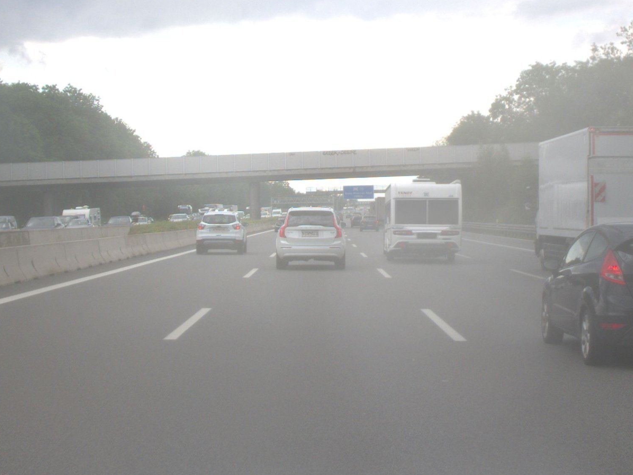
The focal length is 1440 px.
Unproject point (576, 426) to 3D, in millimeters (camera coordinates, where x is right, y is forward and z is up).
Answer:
(1970, 10925, -1421)

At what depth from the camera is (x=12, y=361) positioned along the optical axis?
50.7 feet

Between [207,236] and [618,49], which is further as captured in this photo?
[207,236]

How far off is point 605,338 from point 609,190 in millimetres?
19342

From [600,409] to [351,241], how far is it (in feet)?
87.2

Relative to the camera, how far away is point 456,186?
4469 cm

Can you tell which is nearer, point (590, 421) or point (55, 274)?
point (590, 421)

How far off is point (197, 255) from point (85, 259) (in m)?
17.4

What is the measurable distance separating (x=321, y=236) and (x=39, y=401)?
26.2m

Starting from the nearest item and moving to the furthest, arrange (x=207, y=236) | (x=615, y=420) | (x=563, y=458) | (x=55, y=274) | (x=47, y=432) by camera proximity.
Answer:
(x=563, y=458), (x=47, y=432), (x=615, y=420), (x=55, y=274), (x=207, y=236)

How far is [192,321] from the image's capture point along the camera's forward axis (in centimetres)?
2126

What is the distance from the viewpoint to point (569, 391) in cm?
1305

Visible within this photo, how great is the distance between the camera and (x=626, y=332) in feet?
42.5

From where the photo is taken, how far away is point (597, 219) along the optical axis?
32.0 meters

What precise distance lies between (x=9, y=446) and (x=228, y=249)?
146ft

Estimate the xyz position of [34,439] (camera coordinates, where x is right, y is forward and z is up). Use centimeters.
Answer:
(-196, 1010, -140)

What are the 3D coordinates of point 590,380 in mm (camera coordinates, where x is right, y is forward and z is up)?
(2613, 13766, -1355)

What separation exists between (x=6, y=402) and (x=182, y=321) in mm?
9237

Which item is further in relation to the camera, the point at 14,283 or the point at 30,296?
the point at 14,283

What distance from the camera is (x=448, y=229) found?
4430cm

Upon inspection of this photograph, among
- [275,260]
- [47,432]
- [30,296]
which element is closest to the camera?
[47,432]

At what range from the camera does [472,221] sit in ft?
145

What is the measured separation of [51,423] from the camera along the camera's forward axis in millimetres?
10852
